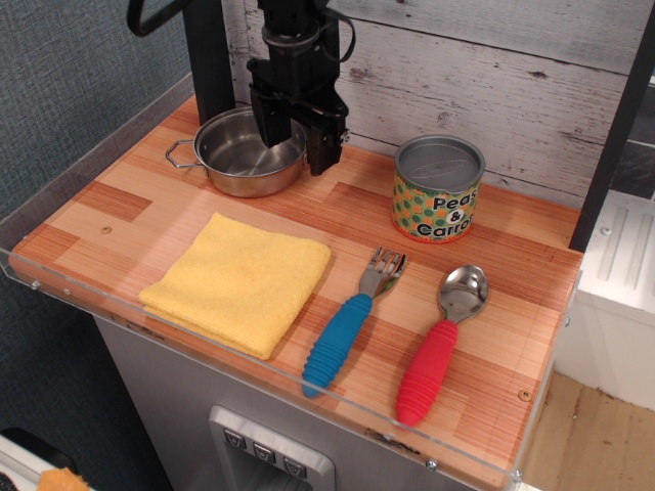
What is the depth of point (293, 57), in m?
0.427
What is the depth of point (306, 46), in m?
0.421
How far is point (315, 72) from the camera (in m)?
0.450
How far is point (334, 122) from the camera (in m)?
0.455
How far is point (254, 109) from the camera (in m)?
0.496
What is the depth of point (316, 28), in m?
0.429
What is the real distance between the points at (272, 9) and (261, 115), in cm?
9.9
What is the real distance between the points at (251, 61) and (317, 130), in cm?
8.8
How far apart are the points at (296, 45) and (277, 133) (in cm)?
11.0
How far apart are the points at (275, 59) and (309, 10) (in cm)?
4.4
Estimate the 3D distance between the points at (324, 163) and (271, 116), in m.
0.059
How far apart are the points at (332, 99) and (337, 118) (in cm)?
1.6
